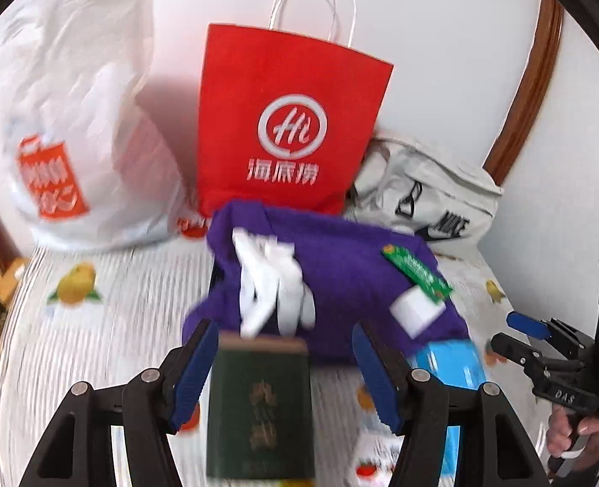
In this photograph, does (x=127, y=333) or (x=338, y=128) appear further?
(x=338, y=128)

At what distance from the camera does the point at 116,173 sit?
19.3 centimetres

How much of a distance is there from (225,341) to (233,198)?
219mm

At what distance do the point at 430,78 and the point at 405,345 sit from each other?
479 millimetres

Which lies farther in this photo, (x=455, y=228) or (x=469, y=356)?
(x=455, y=228)

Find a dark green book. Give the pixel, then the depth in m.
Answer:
[262, 408], 0.159 m

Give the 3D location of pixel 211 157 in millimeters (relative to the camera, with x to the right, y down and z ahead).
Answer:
(-110, -110, 303)

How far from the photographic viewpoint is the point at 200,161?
30.4 centimetres

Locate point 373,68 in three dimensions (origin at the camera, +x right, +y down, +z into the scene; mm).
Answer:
(94, -216, 259)

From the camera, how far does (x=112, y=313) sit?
0.226 metres

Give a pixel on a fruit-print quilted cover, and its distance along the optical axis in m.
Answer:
(121, 327), 0.219 m

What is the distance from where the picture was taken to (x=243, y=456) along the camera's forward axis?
13.0 cm

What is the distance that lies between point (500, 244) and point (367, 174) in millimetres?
515

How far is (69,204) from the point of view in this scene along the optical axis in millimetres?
186

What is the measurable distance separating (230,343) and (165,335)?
0.097 meters

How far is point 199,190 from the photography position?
0.338 metres

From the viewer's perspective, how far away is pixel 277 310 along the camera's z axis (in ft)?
0.844

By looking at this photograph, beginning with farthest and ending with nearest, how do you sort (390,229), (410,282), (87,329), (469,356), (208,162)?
1. (390,229)
2. (410,282)
3. (208,162)
4. (469,356)
5. (87,329)

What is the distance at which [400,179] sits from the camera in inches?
15.15
